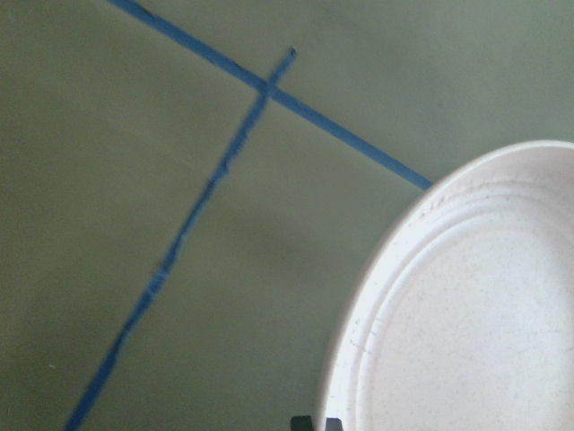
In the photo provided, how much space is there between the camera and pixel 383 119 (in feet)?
1.07

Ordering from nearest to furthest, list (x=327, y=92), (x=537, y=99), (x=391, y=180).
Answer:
(x=327, y=92), (x=391, y=180), (x=537, y=99)

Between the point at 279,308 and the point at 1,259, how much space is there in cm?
19.5

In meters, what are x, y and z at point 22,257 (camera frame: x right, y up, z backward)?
(-0.177, -0.026, -0.279)

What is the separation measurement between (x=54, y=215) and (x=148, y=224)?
0.06 meters

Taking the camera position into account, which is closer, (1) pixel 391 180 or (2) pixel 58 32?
(2) pixel 58 32

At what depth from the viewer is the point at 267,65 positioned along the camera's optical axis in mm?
302

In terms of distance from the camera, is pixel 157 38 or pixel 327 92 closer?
pixel 157 38

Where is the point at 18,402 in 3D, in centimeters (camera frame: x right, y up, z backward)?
(-18.5, -12.7, -28.6)

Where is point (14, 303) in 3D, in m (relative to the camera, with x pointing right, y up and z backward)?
(-0.184, -0.058, -0.280)

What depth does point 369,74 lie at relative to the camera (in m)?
0.32

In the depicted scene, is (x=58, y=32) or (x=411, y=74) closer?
(x=58, y=32)

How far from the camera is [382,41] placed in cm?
32.0

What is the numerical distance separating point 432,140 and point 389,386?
0.22 metres

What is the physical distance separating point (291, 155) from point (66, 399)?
237 mm

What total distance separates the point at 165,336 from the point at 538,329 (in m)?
0.24

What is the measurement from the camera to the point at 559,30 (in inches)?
14.04

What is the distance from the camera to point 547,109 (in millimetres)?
361

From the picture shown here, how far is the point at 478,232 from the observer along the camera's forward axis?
0.21m

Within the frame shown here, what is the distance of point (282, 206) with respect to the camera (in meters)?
0.32

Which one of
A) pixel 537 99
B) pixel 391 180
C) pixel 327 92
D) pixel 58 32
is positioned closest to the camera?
pixel 58 32

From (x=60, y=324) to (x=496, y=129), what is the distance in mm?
370

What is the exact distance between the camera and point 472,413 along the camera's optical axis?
20.2cm
